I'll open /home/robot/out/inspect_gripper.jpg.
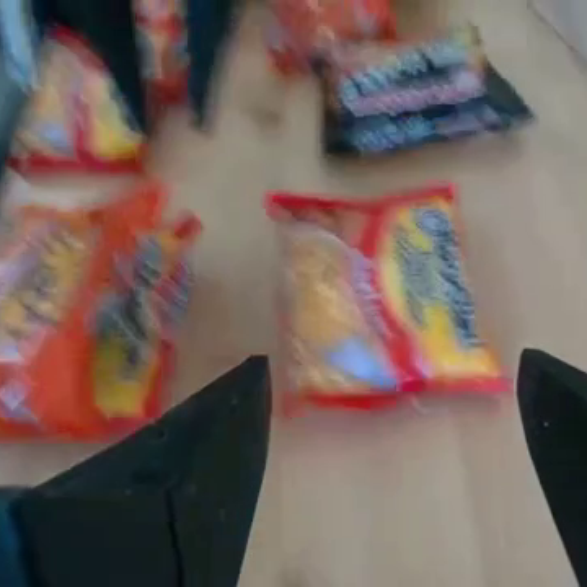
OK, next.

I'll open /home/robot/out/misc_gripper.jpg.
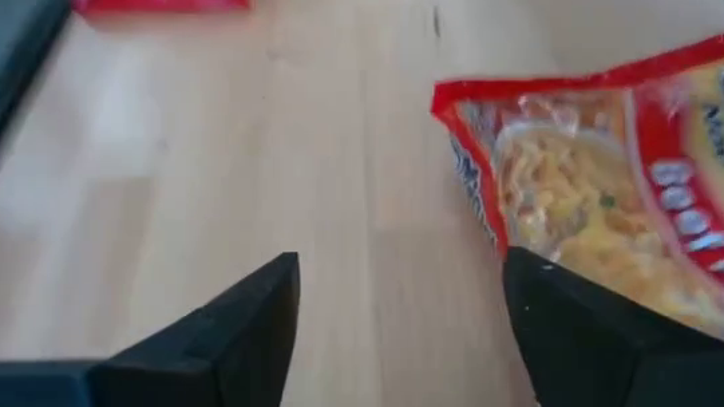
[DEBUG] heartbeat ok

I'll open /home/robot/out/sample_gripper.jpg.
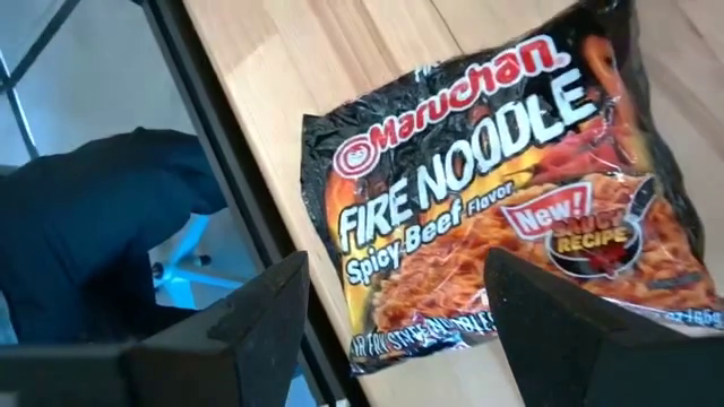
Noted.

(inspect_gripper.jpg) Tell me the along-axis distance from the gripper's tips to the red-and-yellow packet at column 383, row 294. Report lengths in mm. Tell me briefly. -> Around 168 mm forward.
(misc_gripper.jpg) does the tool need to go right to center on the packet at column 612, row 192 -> yes
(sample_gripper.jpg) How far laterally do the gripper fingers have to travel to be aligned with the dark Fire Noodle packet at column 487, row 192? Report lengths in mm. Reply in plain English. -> For the dark Fire Noodle packet at column 487, row 192: 31 mm right.
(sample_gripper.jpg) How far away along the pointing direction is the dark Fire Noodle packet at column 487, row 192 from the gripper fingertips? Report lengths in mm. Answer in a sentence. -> That'd be 19 mm.
